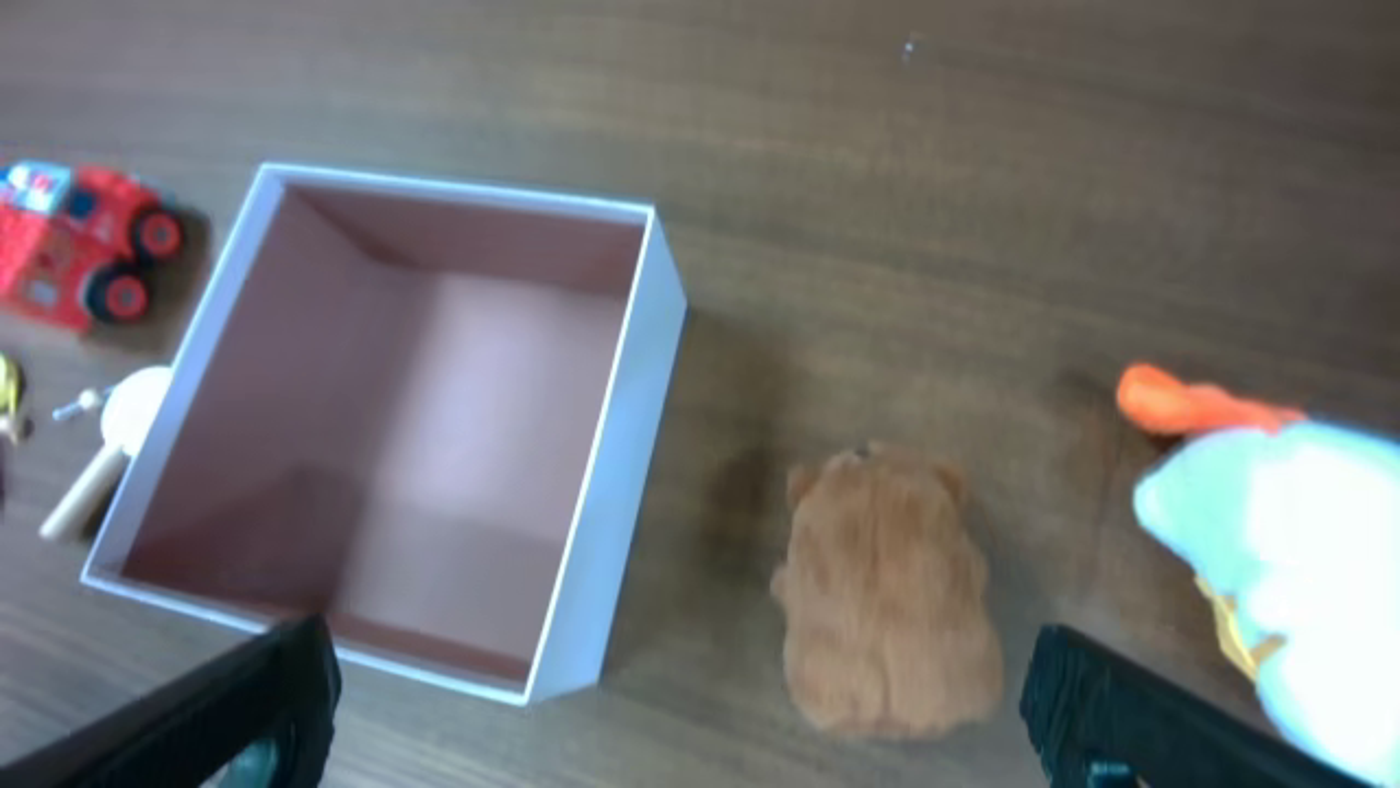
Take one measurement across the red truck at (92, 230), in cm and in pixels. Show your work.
Physical size ≈ 8.5 cm
Edge pixels: (92, 167), (92, 320)
Apparent size = 320 − 167 = 153 px
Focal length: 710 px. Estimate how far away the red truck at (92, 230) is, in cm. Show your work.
Depth = focal length × physical size / apparent size = 710 × 8.5 / 153 = 39.4 cm
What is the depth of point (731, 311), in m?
0.369
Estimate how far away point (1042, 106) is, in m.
0.383
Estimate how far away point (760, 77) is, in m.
0.414
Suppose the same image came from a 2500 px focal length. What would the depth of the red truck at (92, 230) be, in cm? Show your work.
Depth = focal length × physical size / apparent size = 2500 × 8.5 / 153 = 138.9 cm
